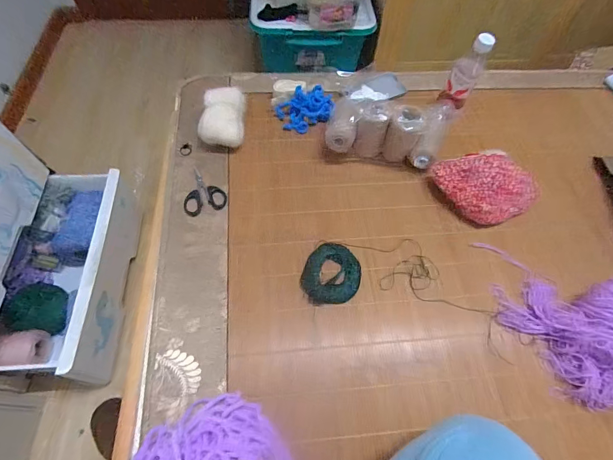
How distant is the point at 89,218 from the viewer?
40.70 inches

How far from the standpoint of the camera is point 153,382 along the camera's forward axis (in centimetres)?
49.1

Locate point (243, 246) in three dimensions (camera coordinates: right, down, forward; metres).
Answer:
(-0.111, 0.030, 0.594)

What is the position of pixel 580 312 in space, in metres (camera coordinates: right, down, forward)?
(0.415, 0.124, 0.513)

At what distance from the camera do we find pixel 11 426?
80.1 centimetres

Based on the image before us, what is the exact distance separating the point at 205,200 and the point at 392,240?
0.35 m

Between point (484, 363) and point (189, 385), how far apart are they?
441 mm

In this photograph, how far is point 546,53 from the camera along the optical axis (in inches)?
56.27

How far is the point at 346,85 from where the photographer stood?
0.80 m

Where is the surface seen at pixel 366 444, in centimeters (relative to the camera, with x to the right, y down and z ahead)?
(8.2, 29.2, 46.1)

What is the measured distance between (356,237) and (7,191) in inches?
34.99

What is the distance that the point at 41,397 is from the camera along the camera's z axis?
876 mm

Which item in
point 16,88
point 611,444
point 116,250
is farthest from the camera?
point 16,88

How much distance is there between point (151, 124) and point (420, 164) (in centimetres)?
143.9

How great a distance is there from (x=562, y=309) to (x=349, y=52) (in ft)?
3.89

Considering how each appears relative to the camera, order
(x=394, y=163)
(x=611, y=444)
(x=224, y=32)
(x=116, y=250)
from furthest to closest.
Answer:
(x=224, y=32) > (x=116, y=250) > (x=394, y=163) > (x=611, y=444)

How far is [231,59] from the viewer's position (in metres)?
2.00

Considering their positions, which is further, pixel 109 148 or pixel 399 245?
pixel 109 148

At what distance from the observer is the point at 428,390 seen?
49.2 cm

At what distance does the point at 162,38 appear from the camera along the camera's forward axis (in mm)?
1800

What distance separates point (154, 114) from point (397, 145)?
1412 millimetres

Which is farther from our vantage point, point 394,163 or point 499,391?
point 394,163

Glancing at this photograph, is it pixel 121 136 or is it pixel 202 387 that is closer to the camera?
pixel 202 387
